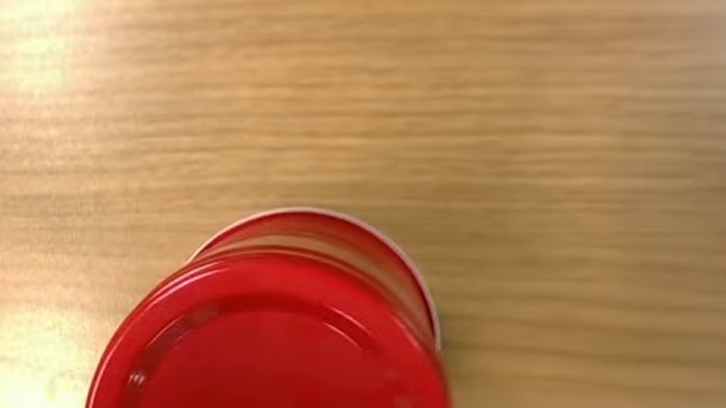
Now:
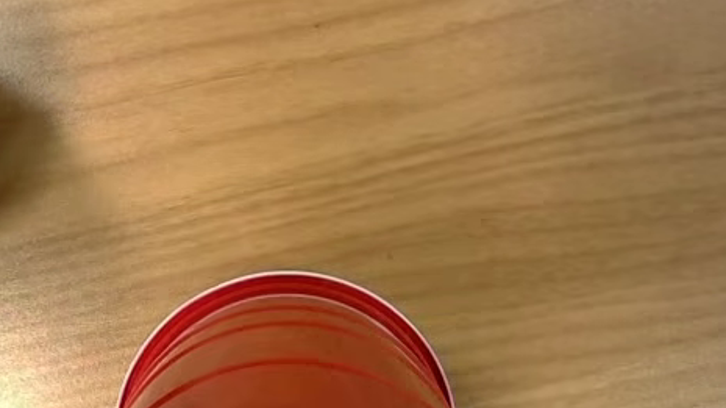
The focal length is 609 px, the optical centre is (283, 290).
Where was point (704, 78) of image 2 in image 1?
out of view
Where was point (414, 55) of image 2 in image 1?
[708, 399]
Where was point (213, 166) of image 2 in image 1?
out of view
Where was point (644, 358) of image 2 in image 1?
out of view
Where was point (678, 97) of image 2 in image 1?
out of view
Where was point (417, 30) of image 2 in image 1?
[717, 381]
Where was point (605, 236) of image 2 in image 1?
out of view
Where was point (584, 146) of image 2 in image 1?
out of view
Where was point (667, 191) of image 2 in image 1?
out of view
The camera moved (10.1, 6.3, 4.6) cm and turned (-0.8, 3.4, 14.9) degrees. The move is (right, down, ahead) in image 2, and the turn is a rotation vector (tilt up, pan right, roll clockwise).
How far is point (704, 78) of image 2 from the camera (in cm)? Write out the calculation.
Match in image 1: out of view, so can't triangulate
Depth by eye: about 16.8 cm
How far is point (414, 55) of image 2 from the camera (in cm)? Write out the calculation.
Match in image 1: (708, 399)
Lens distortion: too large to triangulate
Depth by eye: about 16.7 cm
